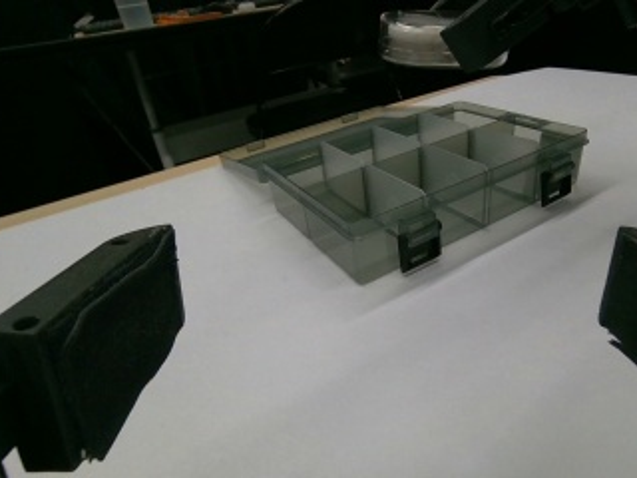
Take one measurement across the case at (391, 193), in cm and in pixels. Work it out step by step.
Physical span ≈ 21.2 cm
Opposite edges: (287, 218), (582, 148)
Span in the image = √((582 - 287)² + (218 - 148)²) = 303 px
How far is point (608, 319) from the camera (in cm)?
8.4
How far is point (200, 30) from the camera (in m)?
1.16
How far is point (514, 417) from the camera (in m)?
0.17
